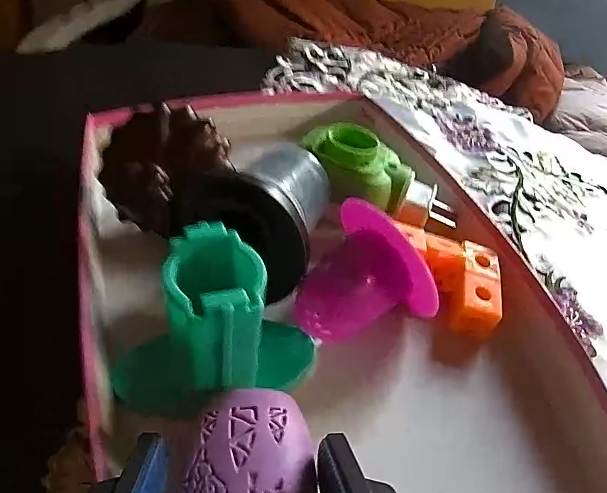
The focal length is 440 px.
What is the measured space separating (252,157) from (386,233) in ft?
0.442

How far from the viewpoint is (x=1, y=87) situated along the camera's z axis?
0.339 metres

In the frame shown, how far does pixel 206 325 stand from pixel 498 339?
0.479 feet

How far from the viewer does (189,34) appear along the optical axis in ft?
2.230

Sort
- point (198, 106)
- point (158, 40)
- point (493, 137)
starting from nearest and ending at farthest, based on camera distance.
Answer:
point (198, 106)
point (493, 137)
point (158, 40)

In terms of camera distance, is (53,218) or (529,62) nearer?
(53,218)

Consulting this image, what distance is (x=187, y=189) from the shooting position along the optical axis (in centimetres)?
16.5

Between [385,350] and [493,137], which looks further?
[493,137]

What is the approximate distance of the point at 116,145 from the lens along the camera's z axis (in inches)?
7.25

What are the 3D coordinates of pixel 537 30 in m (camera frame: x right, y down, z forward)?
(0.452, -0.428, 0.676)

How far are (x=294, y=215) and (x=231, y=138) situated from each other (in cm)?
13.9

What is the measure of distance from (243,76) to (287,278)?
0.270 meters

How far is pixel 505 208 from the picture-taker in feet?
0.946

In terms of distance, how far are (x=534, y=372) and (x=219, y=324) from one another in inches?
6.01

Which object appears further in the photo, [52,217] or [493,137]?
[493,137]

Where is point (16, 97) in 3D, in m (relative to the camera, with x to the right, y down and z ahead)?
(-0.249, -0.150, 0.320)

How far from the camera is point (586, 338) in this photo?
208mm

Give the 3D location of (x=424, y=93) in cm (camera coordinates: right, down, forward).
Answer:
(12.4, -15.7, 41.3)

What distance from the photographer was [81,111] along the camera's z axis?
0.988 ft

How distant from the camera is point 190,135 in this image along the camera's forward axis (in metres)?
0.182

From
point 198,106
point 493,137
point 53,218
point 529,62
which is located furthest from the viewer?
point 529,62

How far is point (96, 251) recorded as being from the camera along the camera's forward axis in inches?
7.20

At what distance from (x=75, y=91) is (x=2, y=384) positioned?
0.928ft
